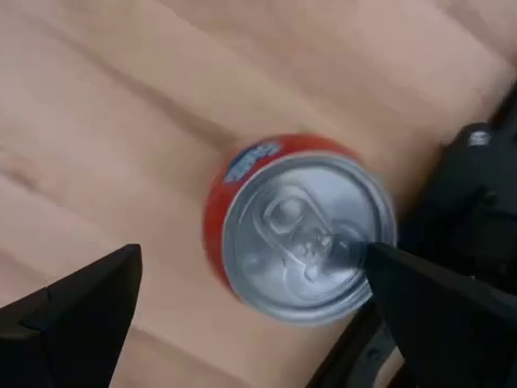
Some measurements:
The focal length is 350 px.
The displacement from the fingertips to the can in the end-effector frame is 1.2 centimeters right, 1.4 centimeters up and 0.3 centimeters forward.
